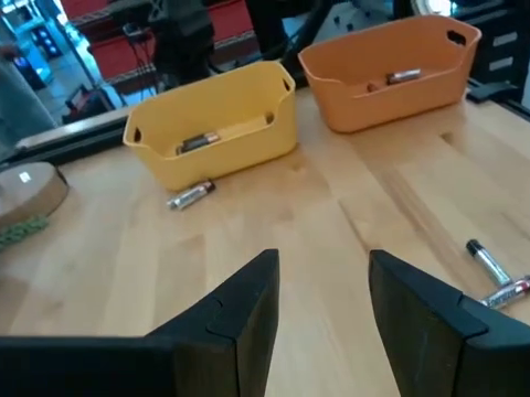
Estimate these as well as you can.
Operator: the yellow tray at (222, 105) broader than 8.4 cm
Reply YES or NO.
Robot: YES
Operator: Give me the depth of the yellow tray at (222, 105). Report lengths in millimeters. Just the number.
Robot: 506
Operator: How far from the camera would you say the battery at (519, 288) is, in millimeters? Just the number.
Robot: 244
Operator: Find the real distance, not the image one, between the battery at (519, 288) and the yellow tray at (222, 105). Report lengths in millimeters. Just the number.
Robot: 417
